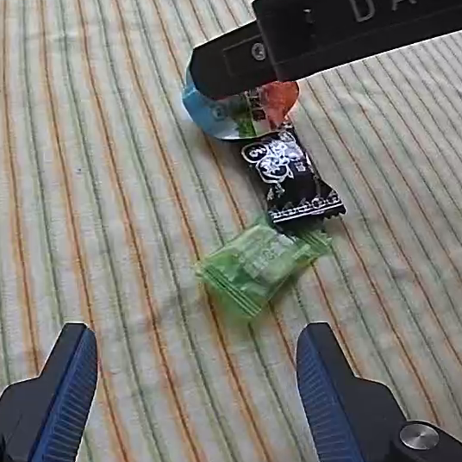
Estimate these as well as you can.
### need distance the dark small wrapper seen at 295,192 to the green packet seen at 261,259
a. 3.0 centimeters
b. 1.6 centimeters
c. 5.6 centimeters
a

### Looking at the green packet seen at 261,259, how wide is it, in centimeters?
2.3 centimeters

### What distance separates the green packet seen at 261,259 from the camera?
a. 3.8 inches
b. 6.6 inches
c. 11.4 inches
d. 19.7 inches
b

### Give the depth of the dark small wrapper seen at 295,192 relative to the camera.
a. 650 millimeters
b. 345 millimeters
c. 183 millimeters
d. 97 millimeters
c

